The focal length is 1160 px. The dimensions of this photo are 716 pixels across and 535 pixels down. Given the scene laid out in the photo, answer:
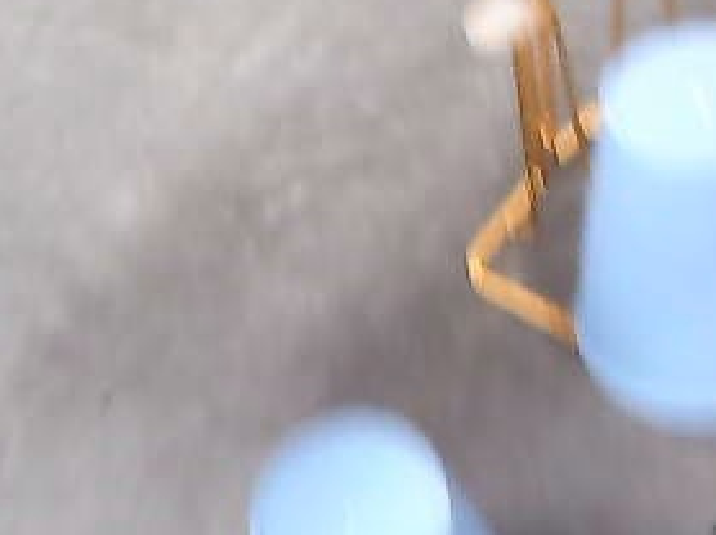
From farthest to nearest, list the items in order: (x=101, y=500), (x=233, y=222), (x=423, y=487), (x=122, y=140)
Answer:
(x=122, y=140)
(x=233, y=222)
(x=101, y=500)
(x=423, y=487)

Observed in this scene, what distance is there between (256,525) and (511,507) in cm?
16.6

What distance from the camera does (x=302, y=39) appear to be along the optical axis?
0.63 m

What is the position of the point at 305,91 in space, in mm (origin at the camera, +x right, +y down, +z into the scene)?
(-27, -92, 603)

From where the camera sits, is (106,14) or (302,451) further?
(106,14)

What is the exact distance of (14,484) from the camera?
0.49 m

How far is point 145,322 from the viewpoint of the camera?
1.744ft

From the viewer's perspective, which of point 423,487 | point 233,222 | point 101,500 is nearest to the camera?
point 423,487

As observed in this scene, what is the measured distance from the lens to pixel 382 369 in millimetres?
489

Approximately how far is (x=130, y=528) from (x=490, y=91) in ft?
0.89

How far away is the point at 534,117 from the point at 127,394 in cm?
21.3

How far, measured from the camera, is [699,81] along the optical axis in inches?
13.78

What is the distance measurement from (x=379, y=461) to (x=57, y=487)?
9.19 inches

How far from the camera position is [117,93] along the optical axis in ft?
2.08

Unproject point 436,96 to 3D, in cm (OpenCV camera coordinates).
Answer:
(3.9, -8.5, 57.9)

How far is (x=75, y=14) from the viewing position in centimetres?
68.6

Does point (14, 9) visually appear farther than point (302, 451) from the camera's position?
Yes

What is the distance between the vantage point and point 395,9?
625 mm

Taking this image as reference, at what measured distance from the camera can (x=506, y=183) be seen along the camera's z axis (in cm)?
53.5

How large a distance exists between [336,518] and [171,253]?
0.28 m

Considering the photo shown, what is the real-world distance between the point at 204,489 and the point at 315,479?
0.18m

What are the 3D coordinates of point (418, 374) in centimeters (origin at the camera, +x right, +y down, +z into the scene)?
(2.5, 4.5, 48.3)
